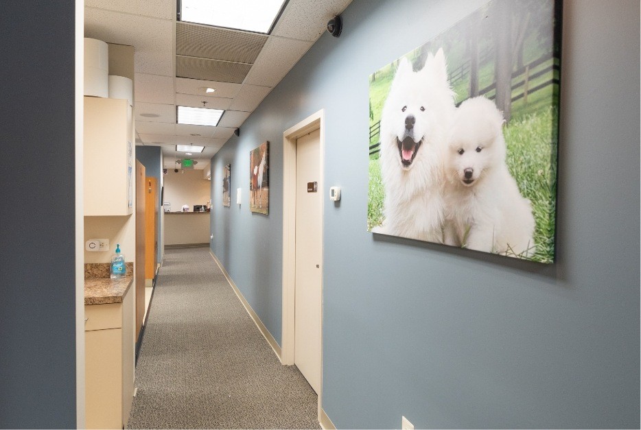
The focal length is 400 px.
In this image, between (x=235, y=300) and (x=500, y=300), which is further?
(x=235, y=300)

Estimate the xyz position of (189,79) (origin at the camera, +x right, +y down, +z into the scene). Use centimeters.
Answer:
(-117, -121, 354)

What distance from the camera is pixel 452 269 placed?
1369 mm

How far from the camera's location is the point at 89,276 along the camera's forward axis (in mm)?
2703

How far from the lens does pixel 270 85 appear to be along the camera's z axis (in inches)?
148

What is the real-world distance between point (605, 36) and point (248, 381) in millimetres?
3021

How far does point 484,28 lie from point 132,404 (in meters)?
3.00

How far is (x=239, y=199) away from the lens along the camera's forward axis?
5.64 meters

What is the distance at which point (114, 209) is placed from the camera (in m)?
2.46

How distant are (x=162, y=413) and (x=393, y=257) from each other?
1.97 m

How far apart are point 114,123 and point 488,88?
2197 mm

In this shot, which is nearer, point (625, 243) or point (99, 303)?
point (625, 243)

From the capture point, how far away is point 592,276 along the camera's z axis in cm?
91

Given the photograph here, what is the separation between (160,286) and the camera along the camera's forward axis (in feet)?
20.8

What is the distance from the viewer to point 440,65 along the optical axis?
1.39 m

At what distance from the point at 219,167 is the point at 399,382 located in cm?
729

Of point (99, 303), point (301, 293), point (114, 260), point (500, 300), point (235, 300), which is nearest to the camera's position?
point (500, 300)

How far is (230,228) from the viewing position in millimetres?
6656

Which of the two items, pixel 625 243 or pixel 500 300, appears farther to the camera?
pixel 500 300

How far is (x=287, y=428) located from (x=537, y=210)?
2.11m

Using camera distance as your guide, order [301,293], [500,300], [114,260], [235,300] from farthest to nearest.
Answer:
[235,300], [301,293], [114,260], [500,300]

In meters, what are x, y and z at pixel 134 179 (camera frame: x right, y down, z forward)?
(-1.39, -0.27, 2.97)

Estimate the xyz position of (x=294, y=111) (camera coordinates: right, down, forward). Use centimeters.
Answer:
(-21, -83, 318)
